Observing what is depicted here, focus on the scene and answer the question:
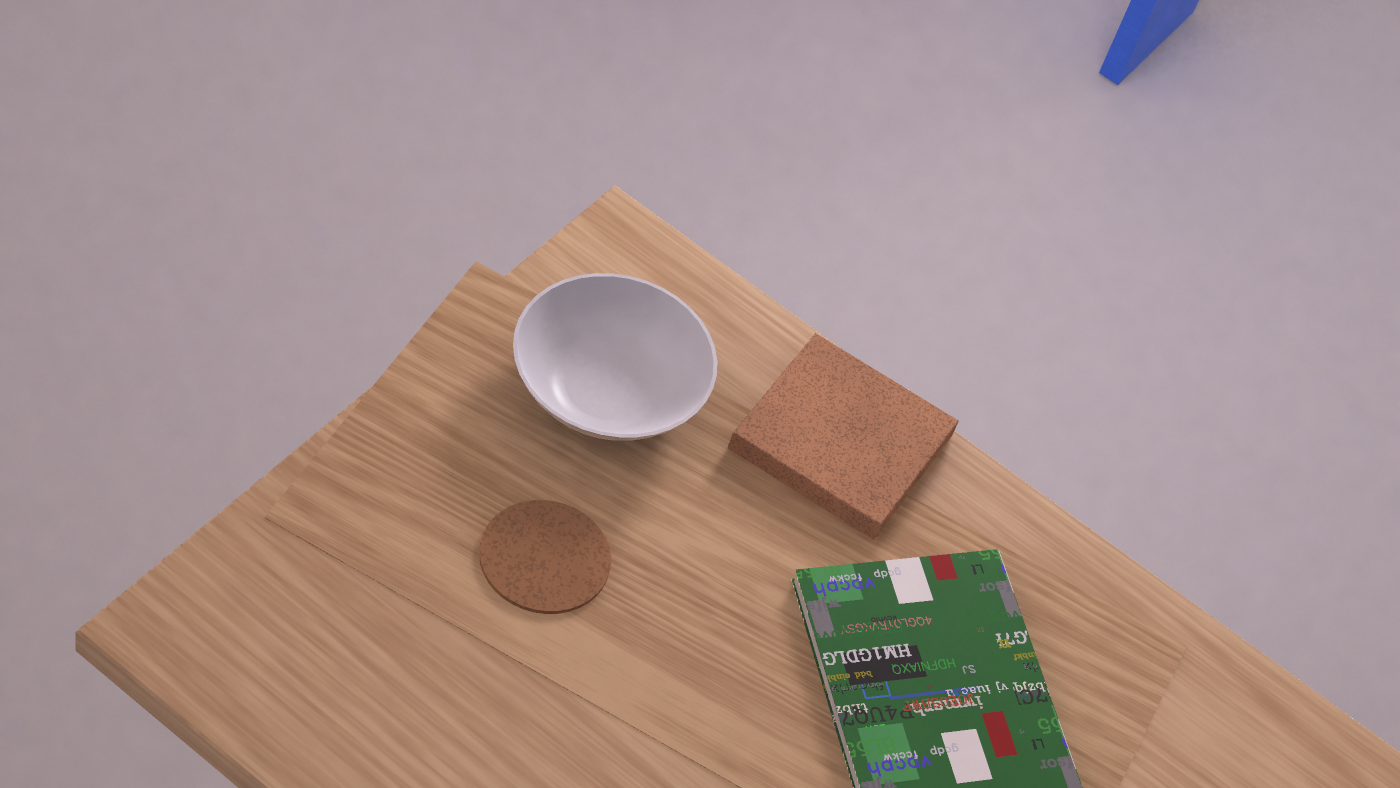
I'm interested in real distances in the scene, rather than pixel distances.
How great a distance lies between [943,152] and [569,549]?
1.693 metres

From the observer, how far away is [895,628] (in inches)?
72.86

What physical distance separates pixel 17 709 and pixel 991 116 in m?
1.544

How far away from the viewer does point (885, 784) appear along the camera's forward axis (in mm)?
1771

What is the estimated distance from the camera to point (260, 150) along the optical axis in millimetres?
3209

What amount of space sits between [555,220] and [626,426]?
4.377ft

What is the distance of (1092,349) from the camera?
3.271 meters

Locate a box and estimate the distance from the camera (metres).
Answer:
(843, 435), 1.938 metres

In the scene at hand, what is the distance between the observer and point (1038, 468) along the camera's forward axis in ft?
10.293

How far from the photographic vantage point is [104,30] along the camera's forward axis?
328.1cm

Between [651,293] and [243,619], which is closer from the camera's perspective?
[243,619]

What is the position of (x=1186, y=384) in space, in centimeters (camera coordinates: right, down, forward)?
(61.9, -1.2, 326.5)

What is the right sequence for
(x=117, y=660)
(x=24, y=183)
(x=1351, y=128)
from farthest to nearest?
(x=1351, y=128) > (x=24, y=183) > (x=117, y=660)

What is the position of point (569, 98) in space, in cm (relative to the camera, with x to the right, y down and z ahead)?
(-17.1, -38.7, 336.2)

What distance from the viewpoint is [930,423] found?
196.1cm

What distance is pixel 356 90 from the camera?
3.300m

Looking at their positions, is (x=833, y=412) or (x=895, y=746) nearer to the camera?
(x=895, y=746)

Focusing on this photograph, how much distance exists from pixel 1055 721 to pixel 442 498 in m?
0.469

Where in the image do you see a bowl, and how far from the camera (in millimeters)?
[614,356], 1964 millimeters
